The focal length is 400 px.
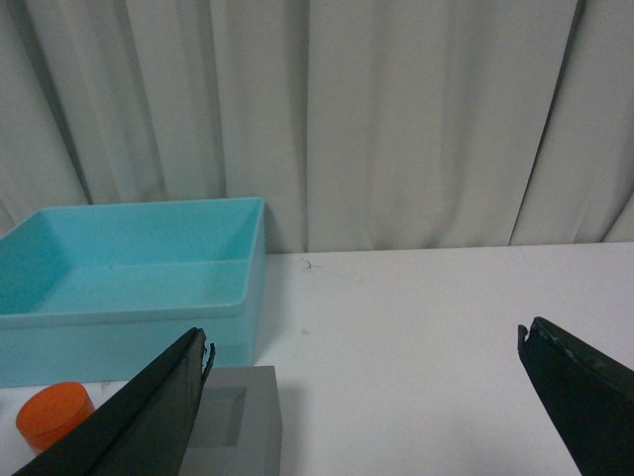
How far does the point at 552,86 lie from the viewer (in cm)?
47.0

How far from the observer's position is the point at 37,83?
48.3cm

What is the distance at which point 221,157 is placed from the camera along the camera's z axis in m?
0.538

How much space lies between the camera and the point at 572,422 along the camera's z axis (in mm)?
84

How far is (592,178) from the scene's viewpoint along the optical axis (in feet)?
1.791

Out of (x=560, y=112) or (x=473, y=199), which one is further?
(x=473, y=199)

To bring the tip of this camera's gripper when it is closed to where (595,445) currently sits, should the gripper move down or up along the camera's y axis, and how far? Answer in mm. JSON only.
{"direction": "down", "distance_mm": 18}

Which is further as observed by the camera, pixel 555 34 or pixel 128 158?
pixel 128 158

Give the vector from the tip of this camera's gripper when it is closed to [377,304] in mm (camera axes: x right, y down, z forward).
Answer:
(70, 58, 412)

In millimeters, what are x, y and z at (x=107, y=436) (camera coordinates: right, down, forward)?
(-35, 32, 65)

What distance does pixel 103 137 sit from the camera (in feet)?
1.634

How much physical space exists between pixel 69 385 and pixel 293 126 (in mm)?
369

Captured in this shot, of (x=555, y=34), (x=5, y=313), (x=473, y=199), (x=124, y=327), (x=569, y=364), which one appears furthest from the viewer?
(x=473, y=199)

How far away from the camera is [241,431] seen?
269 mm

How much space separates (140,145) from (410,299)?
415 millimetres

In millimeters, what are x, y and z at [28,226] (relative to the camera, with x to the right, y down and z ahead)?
(-389, -22, 525)

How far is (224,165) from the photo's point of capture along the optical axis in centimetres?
54.3

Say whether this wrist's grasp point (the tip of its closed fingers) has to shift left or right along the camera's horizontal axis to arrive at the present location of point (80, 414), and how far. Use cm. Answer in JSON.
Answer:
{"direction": "left", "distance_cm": 18.8}

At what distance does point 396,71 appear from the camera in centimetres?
47.1

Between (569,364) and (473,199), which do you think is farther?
(473,199)

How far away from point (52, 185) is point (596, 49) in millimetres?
713

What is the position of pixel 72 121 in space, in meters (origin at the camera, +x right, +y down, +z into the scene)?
(-0.321, -0.159, 0.512)

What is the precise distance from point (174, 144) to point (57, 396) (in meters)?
0.328

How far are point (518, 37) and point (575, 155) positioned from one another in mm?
185

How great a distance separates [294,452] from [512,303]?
1.100 ft

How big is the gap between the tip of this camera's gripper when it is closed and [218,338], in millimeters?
309

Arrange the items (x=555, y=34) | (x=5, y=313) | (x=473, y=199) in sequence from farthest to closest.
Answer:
(x=473, y=199) → (x=5, y=313) → (x=555, y=34)
